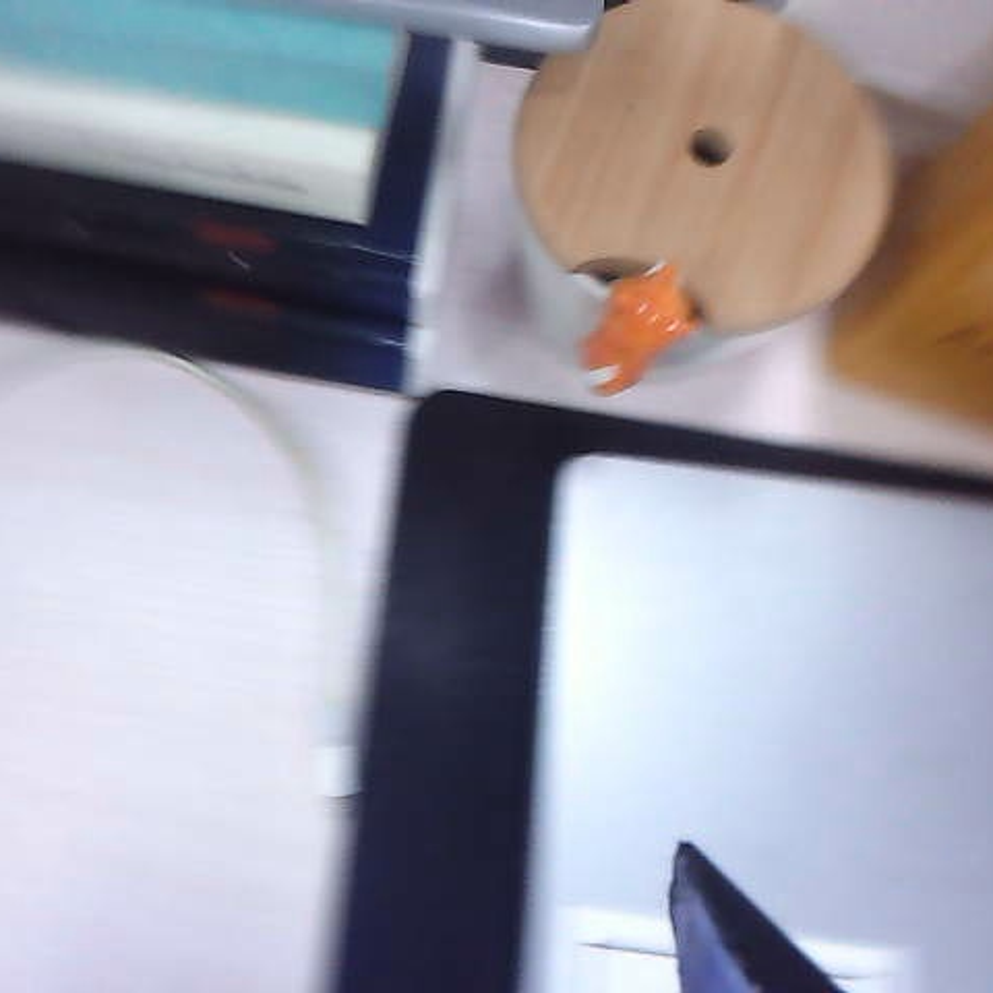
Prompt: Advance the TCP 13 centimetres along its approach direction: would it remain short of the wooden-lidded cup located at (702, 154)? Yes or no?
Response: Yes

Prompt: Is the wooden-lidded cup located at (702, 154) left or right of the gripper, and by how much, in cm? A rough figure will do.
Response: Probably 9 centimetres to the right.

